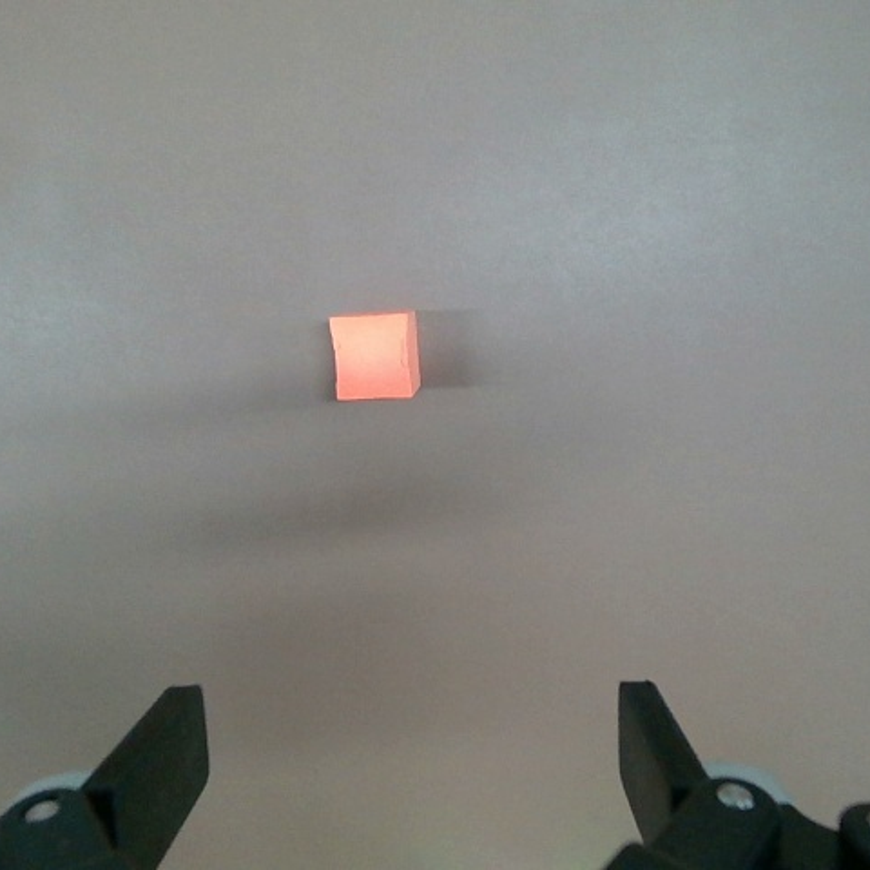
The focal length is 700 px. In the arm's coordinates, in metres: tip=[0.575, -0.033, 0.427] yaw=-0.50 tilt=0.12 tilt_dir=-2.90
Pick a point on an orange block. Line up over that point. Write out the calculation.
Orange block: pixel (374, 357)
Spot straight below the gripper: (488, 405)
Offset right in the image ≈ -0.084 m
Offset up in the image ≈ 0.045 m
Image right, in the arm's axes = (cos(yaw), sin(yaw)) = (cos(-0.50), sin(-0.50)) = (0.878, -0.479)
Image up, in the arm's axes = (-sin(yaw), cos(yaw)) = (0.479, 0.878)
Move = offset right × image right + offset up × image up = -0.084 × (0.878, -0.479) + 0.045 × (0.479, 0.878) = (-0.052, 0.080) m
Target = tip + move = (0.575, -0.033) + (-0.052, 0.080) = (0.523, 0.047) m
Length of the move = √((-0.052)² + 0.080²) = 0.095 m
Lined up before the move (within 0.02 m)? 0.095 ≥ 0.02, so no
